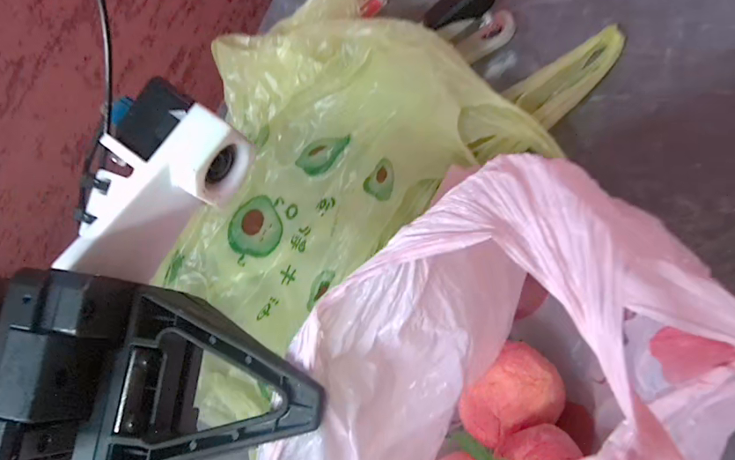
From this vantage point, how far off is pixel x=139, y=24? 743 millimeters
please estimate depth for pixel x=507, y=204 205 millimeters
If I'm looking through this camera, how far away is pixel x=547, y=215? 200 millimeters
